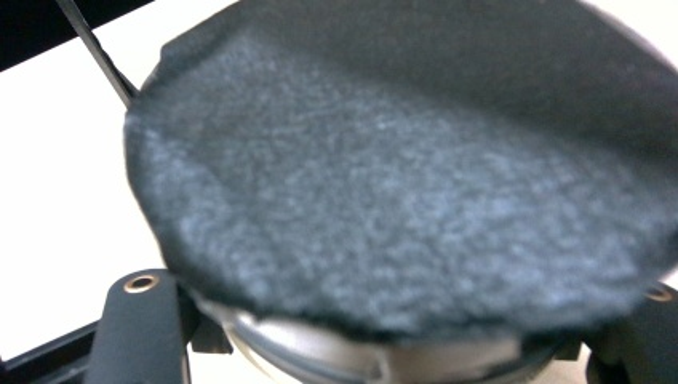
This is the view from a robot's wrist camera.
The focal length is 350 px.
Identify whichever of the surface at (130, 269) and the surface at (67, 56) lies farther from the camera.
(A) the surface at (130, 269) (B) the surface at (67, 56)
(B) the surface at (67, 56)
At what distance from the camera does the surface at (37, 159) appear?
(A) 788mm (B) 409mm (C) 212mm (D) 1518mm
(C) 212mm
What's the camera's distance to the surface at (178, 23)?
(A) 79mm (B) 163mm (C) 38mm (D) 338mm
(D) 338mm
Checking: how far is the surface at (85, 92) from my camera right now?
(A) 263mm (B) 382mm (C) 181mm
(A) 263mm
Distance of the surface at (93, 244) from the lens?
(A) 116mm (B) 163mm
(B) 163mm
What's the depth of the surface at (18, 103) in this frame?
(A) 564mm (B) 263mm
(B) 263mm
